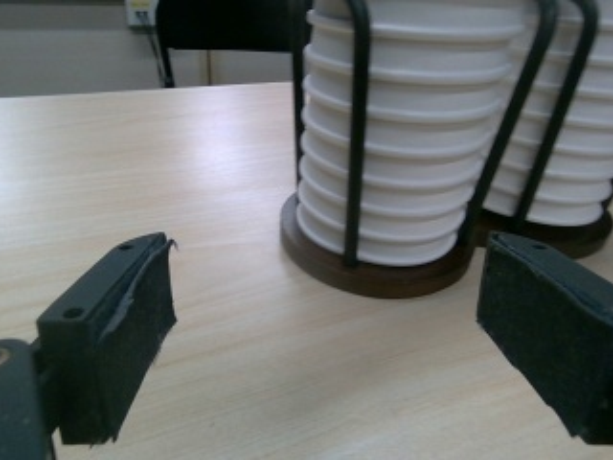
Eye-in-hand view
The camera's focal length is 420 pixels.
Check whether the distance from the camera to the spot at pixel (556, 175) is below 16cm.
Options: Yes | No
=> No
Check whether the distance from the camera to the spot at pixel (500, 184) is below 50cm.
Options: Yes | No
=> Yes
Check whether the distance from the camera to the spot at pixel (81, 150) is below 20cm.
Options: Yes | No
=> No
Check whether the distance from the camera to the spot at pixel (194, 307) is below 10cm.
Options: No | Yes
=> No
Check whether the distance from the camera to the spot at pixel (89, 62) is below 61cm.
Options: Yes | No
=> No
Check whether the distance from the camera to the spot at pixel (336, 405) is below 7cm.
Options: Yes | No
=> No
